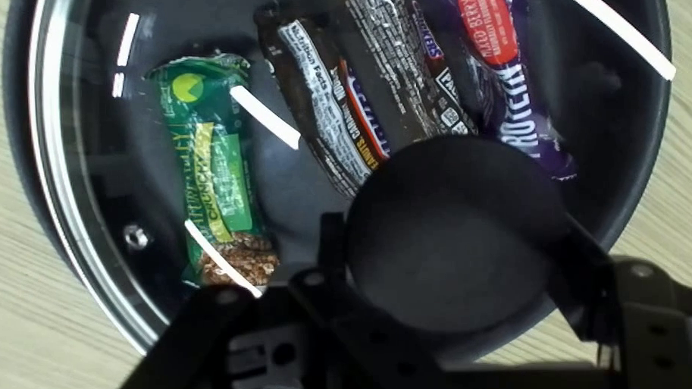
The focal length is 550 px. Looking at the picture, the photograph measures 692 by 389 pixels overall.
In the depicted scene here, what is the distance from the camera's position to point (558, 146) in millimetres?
287

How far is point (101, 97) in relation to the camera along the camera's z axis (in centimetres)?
27.0

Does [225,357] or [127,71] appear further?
[127,71]

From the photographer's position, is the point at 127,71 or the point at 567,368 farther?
the point at 127,71

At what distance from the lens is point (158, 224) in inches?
11.83

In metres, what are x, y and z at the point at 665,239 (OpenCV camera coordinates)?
(0.198, 0.028, 0.346)

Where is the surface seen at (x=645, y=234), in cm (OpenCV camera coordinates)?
(18.5, 2.5, 34.4)

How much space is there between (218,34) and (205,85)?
1.17 inches

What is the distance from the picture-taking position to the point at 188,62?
0.863ft

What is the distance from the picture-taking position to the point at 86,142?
10.13 inches

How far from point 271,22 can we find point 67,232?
13.2 cm

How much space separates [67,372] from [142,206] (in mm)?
141

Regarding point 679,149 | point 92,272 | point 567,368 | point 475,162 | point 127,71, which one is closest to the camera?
point 567,368

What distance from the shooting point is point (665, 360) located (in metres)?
0.086

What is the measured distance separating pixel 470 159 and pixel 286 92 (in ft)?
0.453

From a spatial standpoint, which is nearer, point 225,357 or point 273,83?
point 225,357

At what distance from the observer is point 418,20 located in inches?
10.15

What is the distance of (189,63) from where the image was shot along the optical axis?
0.862 feet

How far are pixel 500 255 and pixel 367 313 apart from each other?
0.059 m

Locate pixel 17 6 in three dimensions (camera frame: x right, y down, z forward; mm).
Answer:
(-123, -70, 204)

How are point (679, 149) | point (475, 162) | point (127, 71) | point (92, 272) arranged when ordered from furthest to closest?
point (679, 149) → point (127, 71) → point (92, 272) → point (475, 162)

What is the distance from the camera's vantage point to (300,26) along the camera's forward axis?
24.4cm

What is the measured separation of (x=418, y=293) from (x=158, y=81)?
174 millimetres
